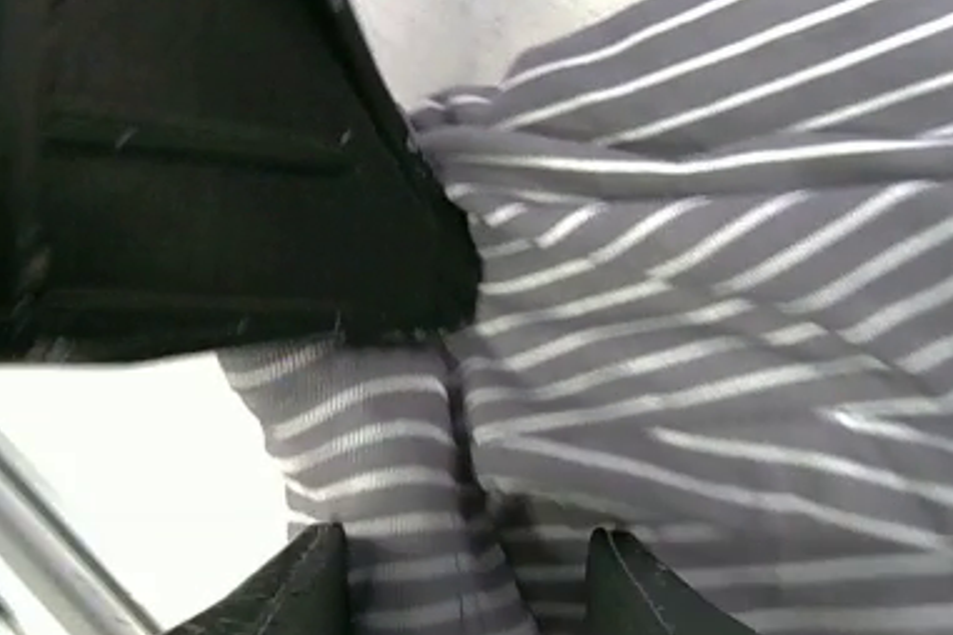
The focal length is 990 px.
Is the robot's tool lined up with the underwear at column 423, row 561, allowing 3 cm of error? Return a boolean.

True

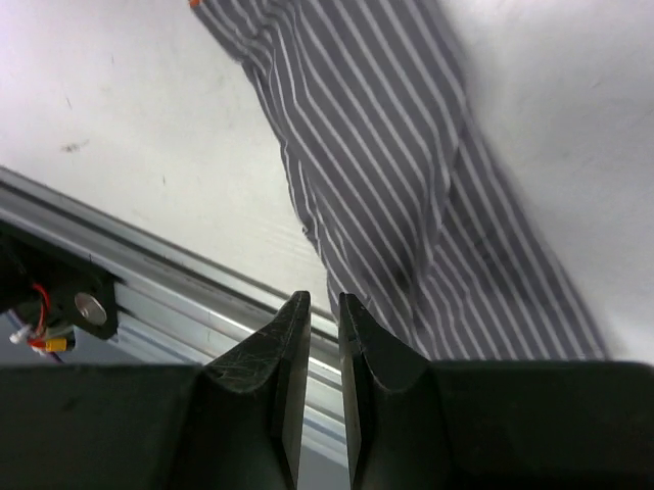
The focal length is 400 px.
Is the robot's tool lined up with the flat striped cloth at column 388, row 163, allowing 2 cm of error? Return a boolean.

False

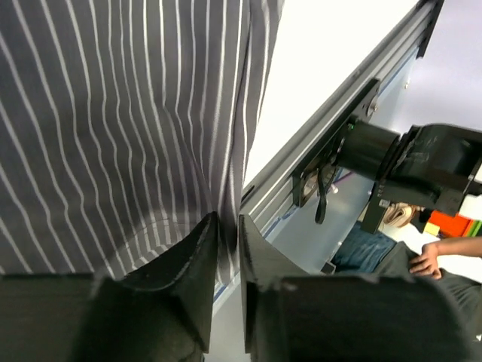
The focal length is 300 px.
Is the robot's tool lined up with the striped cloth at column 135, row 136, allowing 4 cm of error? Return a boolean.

False

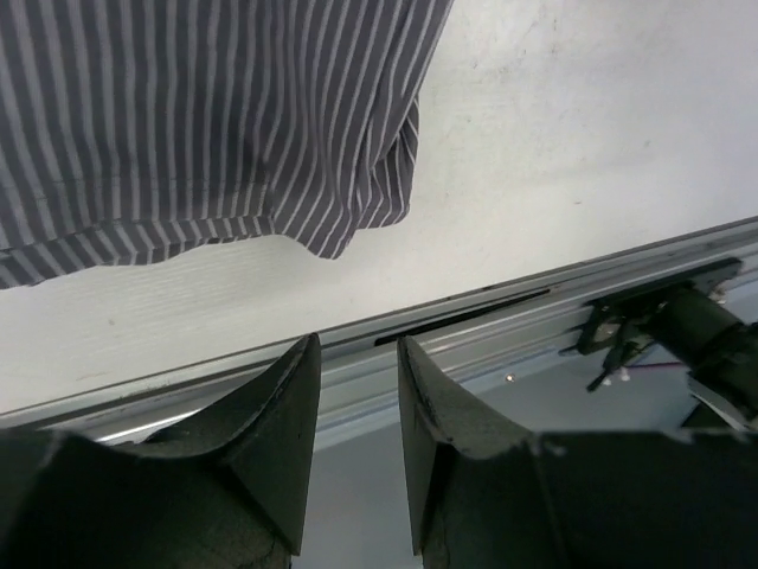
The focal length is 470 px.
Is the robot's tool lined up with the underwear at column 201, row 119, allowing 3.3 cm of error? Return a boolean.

False

